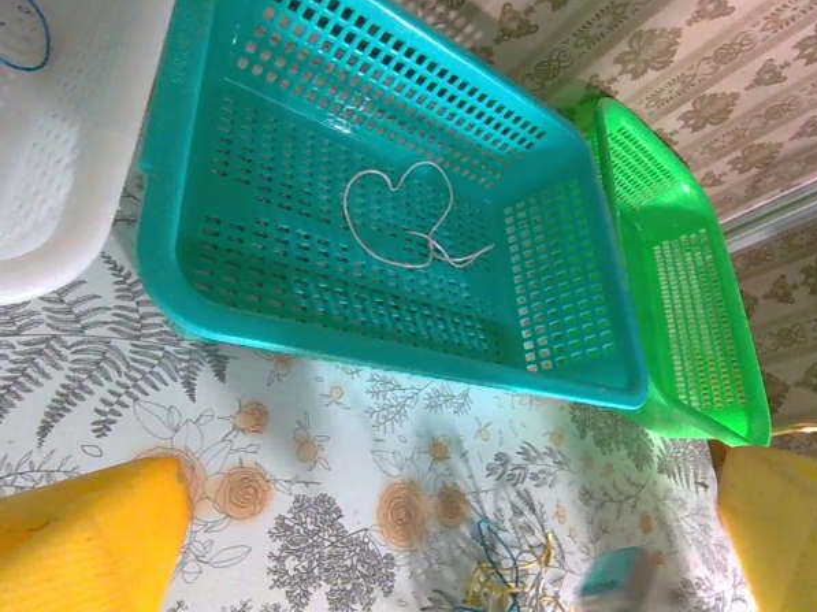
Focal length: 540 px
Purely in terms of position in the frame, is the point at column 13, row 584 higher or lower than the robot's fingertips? lower
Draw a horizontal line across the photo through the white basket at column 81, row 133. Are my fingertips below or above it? below
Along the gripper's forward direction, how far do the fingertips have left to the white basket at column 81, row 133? 143 millimeters
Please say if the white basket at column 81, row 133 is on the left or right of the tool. left
